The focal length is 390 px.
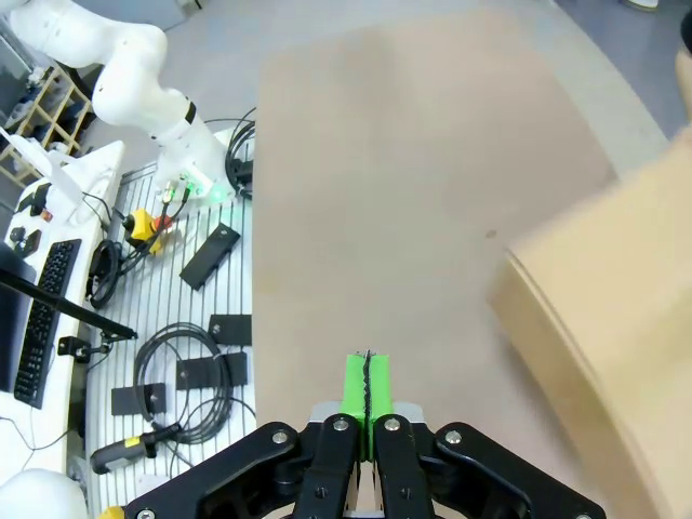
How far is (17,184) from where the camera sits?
2206 millimetres

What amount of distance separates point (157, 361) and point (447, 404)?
0.585 meters

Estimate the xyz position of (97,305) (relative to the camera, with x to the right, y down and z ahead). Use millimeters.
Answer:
(-604, 89, 814)

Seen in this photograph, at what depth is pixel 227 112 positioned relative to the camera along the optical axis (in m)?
2.179

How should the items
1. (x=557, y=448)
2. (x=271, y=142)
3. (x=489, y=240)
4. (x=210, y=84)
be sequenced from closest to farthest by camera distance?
(x=557, y=448) → (x=489, y=240) → (x=271, y=142) → (x=210, y=84)

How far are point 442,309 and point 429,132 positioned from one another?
12.12 inches

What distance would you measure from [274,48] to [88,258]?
86.05 inches

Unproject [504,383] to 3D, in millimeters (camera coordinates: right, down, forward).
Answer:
(190, 139, 434)

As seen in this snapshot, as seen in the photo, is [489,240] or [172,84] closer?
[489,240]

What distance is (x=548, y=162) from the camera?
0.541 meters

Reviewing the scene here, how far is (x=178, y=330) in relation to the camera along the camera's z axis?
71.7cm

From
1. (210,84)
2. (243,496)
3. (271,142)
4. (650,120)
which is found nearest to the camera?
(243,496)

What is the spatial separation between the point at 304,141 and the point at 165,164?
0.356m

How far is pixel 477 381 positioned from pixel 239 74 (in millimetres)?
2551

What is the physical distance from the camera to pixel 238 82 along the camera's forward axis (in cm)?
230.8

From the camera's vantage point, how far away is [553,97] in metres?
0.592

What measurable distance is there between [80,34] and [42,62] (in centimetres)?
318.8

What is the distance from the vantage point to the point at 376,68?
2.370 ft

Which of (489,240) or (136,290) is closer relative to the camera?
(489,240)

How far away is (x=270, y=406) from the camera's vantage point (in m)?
0.492

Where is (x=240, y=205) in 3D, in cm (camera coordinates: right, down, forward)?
(-23.7, -13.9, 84.2)

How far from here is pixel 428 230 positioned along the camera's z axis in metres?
0.542

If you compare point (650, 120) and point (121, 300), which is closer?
point (121, 300)
